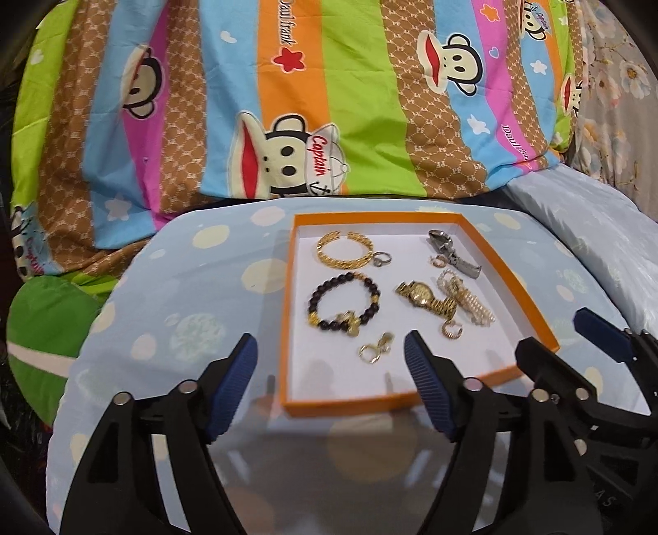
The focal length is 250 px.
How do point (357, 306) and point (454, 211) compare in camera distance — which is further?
point (454, 211)

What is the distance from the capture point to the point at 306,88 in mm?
386

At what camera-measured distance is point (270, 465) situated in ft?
0.371

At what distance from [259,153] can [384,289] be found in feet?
1.035

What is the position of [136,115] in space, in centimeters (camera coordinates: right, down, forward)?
(-41.6, -32.9, 35.5)

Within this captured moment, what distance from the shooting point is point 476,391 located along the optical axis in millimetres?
66

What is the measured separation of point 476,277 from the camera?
9.13 inches

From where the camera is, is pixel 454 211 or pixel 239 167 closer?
pixel 454 211

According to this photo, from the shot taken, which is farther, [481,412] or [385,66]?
[385,66]

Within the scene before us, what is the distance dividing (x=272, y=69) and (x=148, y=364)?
49.3 cm

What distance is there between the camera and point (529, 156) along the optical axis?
1.477 feet

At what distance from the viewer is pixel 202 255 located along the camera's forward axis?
10.60 inches

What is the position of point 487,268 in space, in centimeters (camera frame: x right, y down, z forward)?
(17.0, 0.2, 23.3)

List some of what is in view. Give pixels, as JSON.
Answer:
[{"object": "small silver ring", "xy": [381, 259]}]

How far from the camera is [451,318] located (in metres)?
0.195

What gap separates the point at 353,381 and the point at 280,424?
0.186 ft

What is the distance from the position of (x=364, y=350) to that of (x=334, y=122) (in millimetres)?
400

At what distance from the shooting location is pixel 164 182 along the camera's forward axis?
40.5cm
